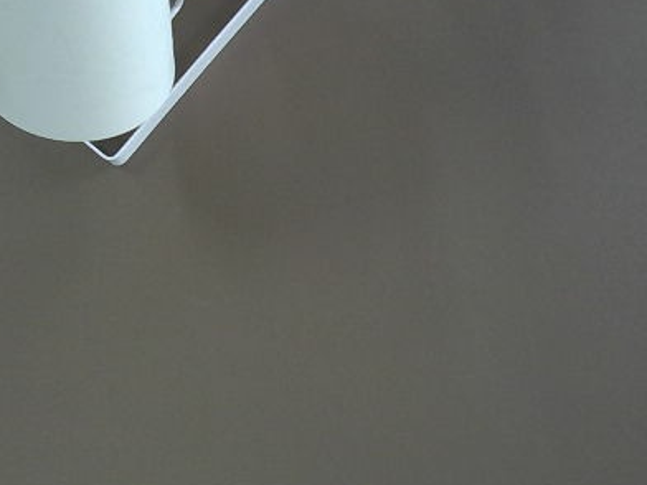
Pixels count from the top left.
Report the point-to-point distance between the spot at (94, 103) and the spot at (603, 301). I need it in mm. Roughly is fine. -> 225 mm
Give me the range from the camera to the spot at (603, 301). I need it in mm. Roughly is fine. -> 336 mm
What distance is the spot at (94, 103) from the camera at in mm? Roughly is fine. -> 245 mm
